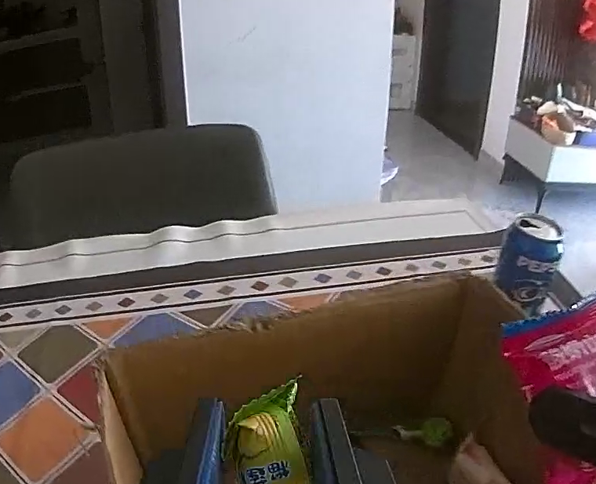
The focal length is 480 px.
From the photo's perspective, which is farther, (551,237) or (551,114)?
(551,114)

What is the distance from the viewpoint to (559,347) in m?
0.13

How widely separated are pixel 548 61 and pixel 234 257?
2414 millimetres

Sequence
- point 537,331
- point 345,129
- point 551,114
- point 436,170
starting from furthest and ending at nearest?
1. point 436,170
2. point 551,114
3. point 345,129
4. point 537,331

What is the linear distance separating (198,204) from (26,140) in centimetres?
286.2

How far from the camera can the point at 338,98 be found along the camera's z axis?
138.2cm

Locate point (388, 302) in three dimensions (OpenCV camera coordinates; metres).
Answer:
(0.053, 0.035, 0.276)

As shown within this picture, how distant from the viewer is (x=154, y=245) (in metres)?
0.59

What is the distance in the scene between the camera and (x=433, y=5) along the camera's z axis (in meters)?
3.11

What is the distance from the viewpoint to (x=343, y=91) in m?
1.38

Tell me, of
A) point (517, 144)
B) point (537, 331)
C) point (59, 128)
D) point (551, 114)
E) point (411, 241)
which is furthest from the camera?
point (59, 128)

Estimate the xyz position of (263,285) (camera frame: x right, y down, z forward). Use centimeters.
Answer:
(-3.8, 4.7, 52.4)

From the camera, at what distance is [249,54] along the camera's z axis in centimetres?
124.5

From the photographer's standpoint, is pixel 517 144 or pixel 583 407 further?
pixel 517 144

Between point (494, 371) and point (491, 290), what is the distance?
0.05m

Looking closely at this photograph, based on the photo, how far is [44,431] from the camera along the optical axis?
0.34m

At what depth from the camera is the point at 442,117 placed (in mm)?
3356

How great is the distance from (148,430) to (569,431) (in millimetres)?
226

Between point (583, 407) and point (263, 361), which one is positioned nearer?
point (583, 407)

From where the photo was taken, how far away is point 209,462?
0.09 meters

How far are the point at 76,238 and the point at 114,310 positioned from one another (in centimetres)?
18.6

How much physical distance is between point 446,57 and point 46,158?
3.20 meters

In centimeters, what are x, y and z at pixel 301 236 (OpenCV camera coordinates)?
(0.5, -0.7, 61.3)
